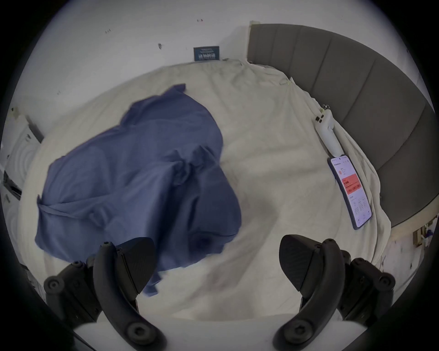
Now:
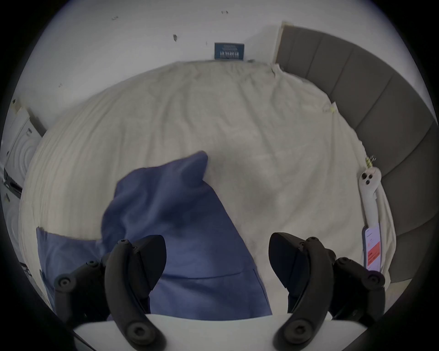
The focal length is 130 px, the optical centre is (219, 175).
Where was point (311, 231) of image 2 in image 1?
[260, 147]
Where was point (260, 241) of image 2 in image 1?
[215, 151]
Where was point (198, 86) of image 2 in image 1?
[178, 80]
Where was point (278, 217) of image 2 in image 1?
[229, 138]
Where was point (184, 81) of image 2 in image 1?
[168, 78]
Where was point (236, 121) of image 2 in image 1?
[203, 95]
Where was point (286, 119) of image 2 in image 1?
[242, 90]
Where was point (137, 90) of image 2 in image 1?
[131, 88]
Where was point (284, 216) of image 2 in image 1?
[234, 137]
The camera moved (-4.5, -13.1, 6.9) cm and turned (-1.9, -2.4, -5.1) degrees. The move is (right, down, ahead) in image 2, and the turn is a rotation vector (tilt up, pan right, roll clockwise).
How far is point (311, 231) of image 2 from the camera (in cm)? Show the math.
In image 1: (260, 147)
Lens distortion: too large to triangulate
Depth ~ 14.6 cm
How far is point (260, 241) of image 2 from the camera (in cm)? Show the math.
In image 1: (215, 151)
Lens distortion: too large to triangulate
Depth ~ 14.6 cm
